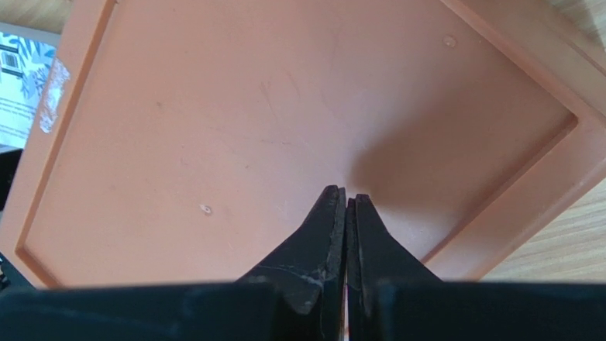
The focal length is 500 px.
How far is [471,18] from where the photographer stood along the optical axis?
0.118 m

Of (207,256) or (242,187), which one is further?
(207,256)

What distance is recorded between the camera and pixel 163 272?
0.217m

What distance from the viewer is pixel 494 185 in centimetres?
13.3

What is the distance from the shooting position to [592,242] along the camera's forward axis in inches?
10.45

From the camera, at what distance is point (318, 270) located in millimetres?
87

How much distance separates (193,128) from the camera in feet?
0.590

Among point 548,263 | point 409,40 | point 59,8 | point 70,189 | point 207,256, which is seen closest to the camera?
point 409,40

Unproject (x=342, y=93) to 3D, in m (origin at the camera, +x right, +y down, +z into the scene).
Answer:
(0.012, -0.023, 0.146)

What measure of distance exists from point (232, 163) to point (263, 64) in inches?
1.51

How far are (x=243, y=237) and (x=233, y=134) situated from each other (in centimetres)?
4.0

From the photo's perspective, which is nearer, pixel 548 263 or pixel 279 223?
pixel 279 223

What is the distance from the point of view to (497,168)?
131mm

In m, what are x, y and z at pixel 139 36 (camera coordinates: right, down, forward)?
(-0.056, -0.046, 0.176)

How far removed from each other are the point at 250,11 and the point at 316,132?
4.2cm

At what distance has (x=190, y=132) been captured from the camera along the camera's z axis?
18.1 centimetres

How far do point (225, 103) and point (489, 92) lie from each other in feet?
0.282
